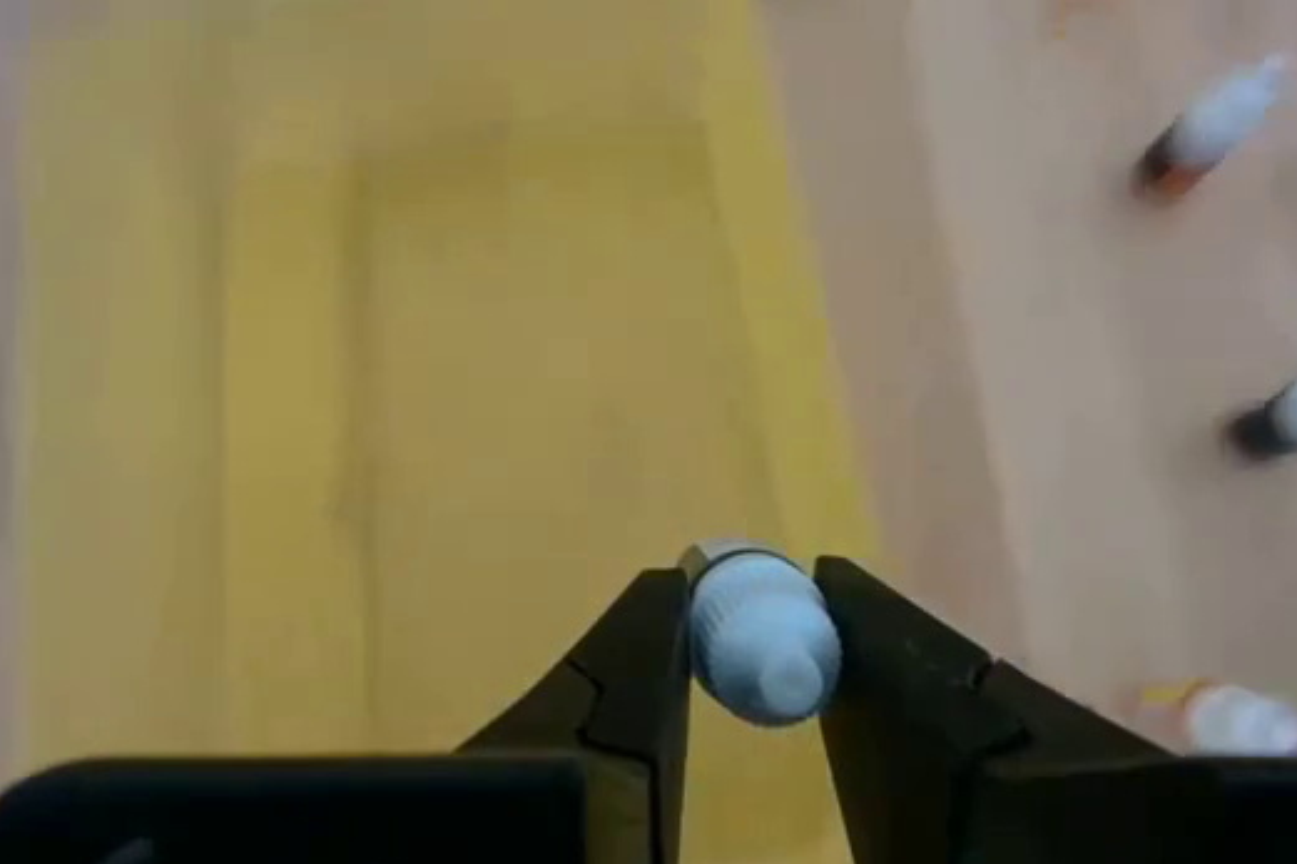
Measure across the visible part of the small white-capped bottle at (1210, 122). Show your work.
Real span ≈ 1.7 cm
Edges: (1192, 104), (1234, 146)
Span in the image = √((1234 - 1192)² + (146 - 104)²) = 59 px
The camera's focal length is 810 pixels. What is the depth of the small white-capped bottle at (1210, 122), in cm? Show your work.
Distance from the camera = focal length · real span / span in the image = 810 · 1.7 / 59 = 23.3 cm
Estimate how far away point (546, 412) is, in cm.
23.9
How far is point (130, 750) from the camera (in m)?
0.22
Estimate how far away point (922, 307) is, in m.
0.25
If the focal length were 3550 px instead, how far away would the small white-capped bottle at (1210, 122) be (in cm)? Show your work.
Distance from the camera = focal length · real span / span in the image = 3550 · 1.7 / 59 = 102.3 cm
